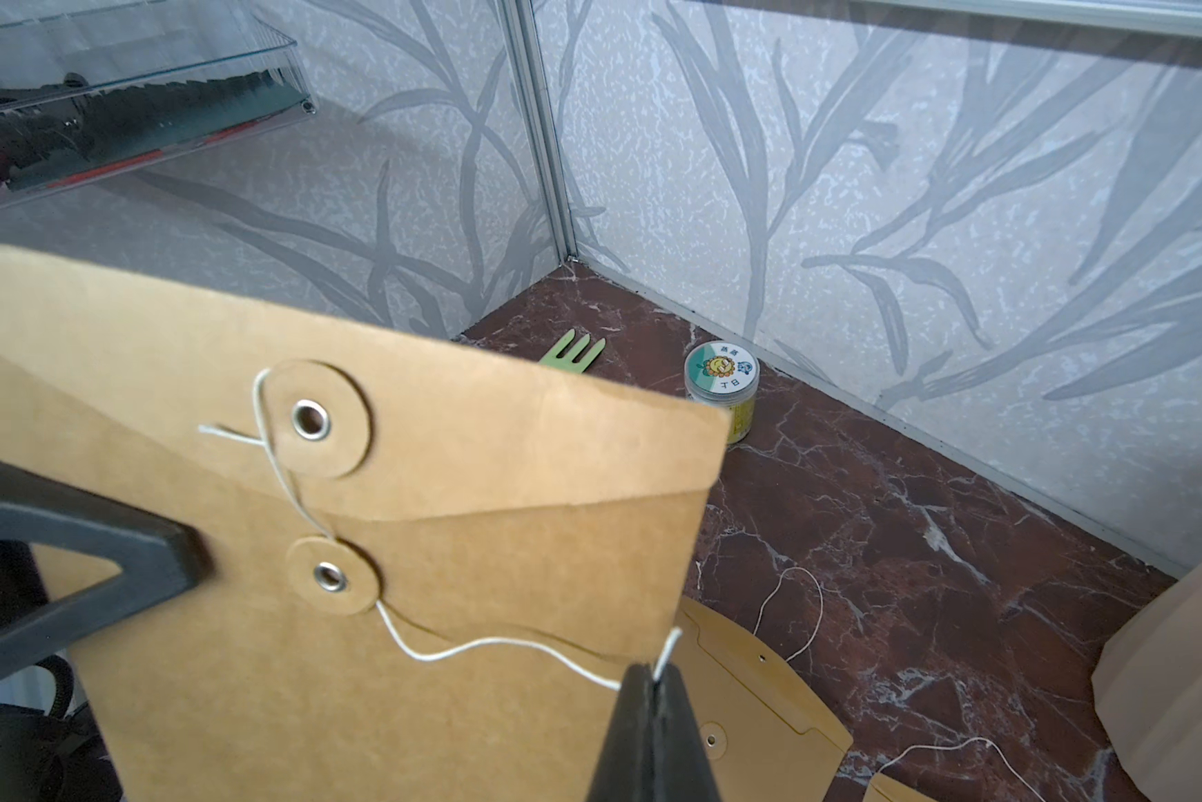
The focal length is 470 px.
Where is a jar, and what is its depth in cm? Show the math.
Position in the image: (720, 369)
Endpoints: (695, 348), (753, 413)
Size in pixels = √((753 − 695)² + (413 − 348)²) = 87 px
Actual size ≈ 9.6 cm
Depth = focal length × actual size ÷ size in pixels = 470 × 9.6 ÷ 87 = 51.9 cm
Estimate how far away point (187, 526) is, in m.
0.116
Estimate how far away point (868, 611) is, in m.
0.439
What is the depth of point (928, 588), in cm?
44.9
